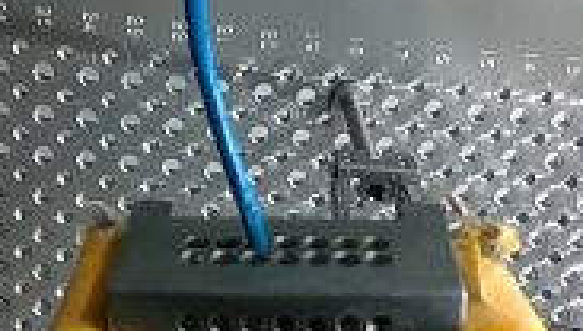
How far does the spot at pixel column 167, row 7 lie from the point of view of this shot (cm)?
The camera is 45.2 cm from the spot at pixel column 167, row 7.
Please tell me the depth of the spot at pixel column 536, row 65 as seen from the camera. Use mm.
It's about 460 mm away.
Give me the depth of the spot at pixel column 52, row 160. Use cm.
It's 47.4 cm away.
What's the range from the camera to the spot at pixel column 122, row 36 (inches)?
It's 17.9 in away.
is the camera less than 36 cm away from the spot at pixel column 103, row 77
No.
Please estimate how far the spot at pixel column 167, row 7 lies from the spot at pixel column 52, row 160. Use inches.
About 3.8 in apart.
